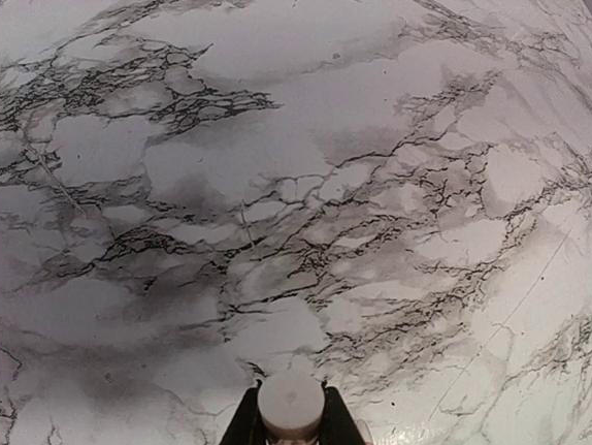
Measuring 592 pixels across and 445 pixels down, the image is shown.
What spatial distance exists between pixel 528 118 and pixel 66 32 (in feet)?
1.138

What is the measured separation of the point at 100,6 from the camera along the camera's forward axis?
176 mm

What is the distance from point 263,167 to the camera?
0.174 meters

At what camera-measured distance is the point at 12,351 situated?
0.125m

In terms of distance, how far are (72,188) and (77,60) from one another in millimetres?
83

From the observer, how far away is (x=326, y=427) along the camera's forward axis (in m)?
0.072

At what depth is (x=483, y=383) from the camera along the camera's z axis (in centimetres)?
17.4

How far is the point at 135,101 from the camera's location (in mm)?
167

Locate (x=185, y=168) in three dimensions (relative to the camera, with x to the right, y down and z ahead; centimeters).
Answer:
(-5.5, -2.7, 16.5)

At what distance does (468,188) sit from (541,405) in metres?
0.164

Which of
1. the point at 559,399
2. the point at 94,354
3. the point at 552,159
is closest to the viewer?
the point at 94,354

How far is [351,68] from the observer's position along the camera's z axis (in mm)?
202

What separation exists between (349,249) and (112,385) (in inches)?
5.27

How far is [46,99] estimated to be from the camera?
156mm

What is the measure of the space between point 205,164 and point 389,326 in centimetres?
12.4

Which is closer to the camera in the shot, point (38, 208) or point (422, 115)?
point (38, 208)

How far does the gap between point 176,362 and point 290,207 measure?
0.304ft

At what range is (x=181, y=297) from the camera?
5.97 inches

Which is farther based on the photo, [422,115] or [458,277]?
[422,115]

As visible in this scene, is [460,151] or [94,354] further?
[460,151]

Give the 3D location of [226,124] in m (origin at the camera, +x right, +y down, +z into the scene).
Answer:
(-0.036, -0.051, 0.175)

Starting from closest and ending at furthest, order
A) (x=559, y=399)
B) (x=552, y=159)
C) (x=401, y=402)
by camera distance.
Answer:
(x=401, y=402), (x=559, y=399), (x=552, y=159)

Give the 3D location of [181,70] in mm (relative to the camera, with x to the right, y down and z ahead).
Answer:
(-65, -86, 177)
